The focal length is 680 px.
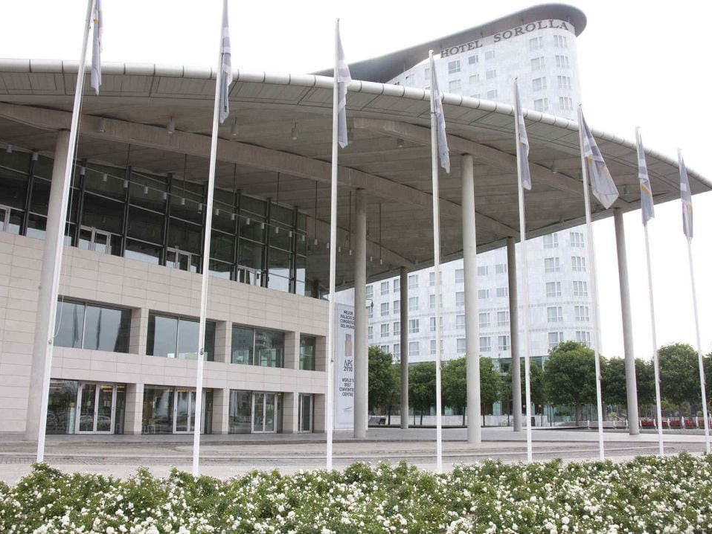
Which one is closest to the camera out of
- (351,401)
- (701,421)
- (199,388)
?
(199,388)

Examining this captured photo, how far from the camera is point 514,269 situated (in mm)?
38816

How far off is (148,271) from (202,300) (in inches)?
646

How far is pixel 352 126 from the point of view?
79.9 ft

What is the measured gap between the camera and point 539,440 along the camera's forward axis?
28107 mm

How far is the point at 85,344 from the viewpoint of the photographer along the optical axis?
26366mm

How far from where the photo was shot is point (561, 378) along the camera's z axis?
61071 mm

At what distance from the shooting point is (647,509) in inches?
364

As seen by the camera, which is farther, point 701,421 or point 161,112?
point 701,421

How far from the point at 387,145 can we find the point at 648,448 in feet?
48.9

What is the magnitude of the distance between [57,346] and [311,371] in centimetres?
1366

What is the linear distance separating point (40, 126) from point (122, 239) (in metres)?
7.18

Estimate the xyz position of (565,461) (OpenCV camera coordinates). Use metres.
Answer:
(5.56, 5.15, 18.07)

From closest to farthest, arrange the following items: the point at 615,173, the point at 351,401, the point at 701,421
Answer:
the point at 615,173
the point at 351,401
the point at 701,421

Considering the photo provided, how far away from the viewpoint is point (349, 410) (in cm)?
3734

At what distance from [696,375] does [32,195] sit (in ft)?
160

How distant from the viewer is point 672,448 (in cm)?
2401

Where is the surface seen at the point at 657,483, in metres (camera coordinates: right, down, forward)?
(5.25, 3.76, 11.89)

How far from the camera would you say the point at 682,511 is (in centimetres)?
914

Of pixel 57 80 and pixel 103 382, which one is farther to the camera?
pixel 103 382

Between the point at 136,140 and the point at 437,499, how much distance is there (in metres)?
19.5

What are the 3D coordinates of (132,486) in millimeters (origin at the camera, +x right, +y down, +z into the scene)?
(-2922, 2878, 8911)

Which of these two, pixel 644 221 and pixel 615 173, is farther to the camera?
pixel 615 173
